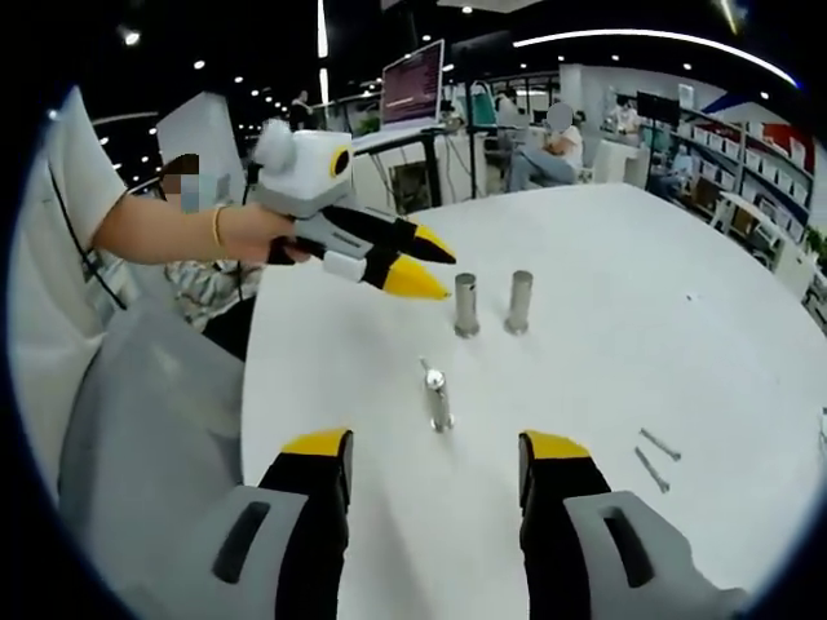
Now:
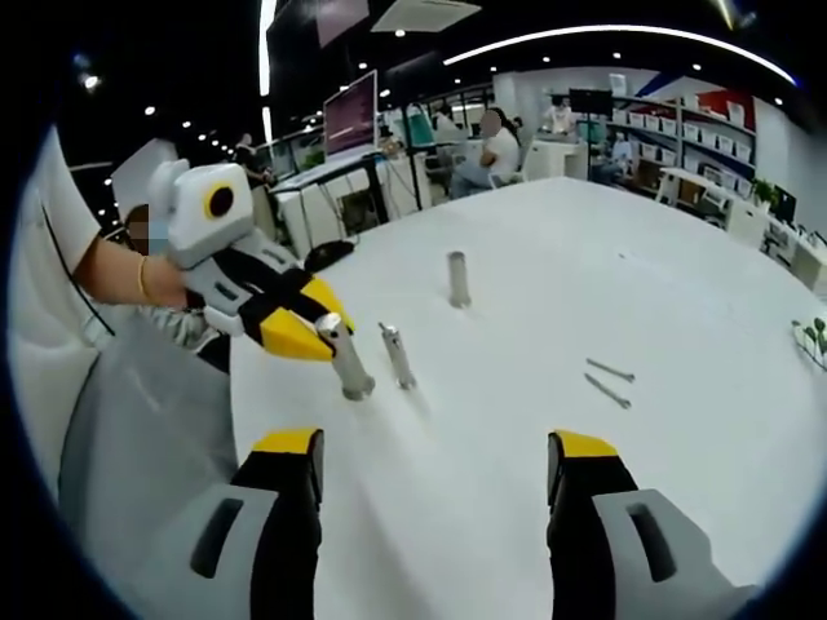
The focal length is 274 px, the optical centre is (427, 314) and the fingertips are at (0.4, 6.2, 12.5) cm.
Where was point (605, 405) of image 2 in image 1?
[646, 482]
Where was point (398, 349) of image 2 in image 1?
[440, 398]
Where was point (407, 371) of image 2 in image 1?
[445, 413]
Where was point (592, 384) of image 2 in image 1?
[640, 460]
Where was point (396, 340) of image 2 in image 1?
[439, 390]
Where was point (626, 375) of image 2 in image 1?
[673, 453]
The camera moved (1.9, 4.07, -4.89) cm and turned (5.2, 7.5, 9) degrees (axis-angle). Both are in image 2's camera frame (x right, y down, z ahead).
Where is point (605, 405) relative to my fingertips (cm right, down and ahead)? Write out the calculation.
In image 1: (646, 482)
Lens distortion: too large to triangulate
Depth: about 18.7 cm
Right of the camera: about 15.0 cm
Down from the camera: about 7.8 cm
Offset = (right, down, depth) - fingertips = (15.0, 7.8, 18.7) - (0.4, 6.2, 12.5) = (14.6, 1.6, 6.2) cm
Between the fingers? no
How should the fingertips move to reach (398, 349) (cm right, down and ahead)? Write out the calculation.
In image 1: (440, 398)
Lens distortion: small
With the camera's turn undone = (440, 398) rotated by (-5.2, -7.5, -9) degrees = (419, 426)
Disparity in y = 426 - 349 = 77 px
Pixels from centre = 426 - 314 = 112 px
Depth = (focal length * move down - pixels from centre * move ahead) / disparity = (274 * 4.07 - 112 * (-4.89)) / 77 = (1115.18 - (-547.68)) / 77 = 1662.86 / 77 = 21.6 cm
Right of the camera = (x - centre x) * depth / focal length = (398 - 427) * 21.6 / 274 = -2.3 cm
Down from the camera = (y - centre y) * depth / focal length = (349 - 314) * 21.6 / 274 = 2.8 cm
Offset = (right, down, depth) - fingertips = (-2.3, 2.8, 21.6) - (0.4, 6.2, 12.5) = (-2.7, -3.4, 9.1) cm
Between the fingers? no
